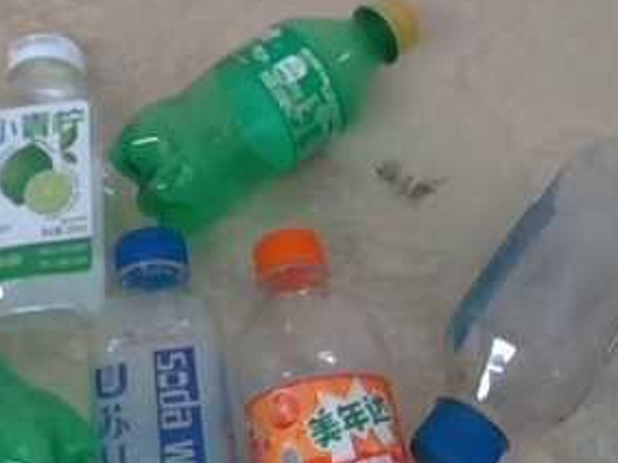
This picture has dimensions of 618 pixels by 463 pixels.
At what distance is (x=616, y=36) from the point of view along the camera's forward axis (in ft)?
1.539

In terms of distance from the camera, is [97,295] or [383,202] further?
[383,202]

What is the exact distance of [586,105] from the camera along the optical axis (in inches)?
17.62

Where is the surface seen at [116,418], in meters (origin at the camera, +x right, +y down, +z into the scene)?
(-0.071, 0.069, 0.310)

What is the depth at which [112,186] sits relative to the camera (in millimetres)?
392

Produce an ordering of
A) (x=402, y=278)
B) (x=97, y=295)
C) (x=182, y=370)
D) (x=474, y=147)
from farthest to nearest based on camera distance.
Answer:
(x=474, y=147) → (x=402, y=278) → (x=97, y=295) → (x=182, y=370)

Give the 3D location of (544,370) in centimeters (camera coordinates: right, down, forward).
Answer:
(8.5, 5.1, 33.0)

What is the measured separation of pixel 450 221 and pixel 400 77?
8.8 centimetres

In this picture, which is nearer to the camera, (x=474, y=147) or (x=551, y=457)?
(x=551, y=457)

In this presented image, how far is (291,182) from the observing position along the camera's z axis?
42.7cm

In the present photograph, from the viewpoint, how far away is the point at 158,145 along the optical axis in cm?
37.3

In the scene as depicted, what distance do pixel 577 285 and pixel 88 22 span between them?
299mm

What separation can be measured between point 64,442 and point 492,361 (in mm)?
165

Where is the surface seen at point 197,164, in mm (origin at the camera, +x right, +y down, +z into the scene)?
(-50, -30, 378)

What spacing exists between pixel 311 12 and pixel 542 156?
0.148m

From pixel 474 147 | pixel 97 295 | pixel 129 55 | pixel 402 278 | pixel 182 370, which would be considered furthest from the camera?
pixel 129 55

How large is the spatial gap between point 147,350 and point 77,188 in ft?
0.306

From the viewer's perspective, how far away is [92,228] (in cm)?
36.9

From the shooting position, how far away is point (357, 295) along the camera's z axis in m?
0.397

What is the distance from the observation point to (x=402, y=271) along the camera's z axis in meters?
0.404

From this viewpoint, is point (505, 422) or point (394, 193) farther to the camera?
point (394, 193)

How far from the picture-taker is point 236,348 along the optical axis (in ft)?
1.141

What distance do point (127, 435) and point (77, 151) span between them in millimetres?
144
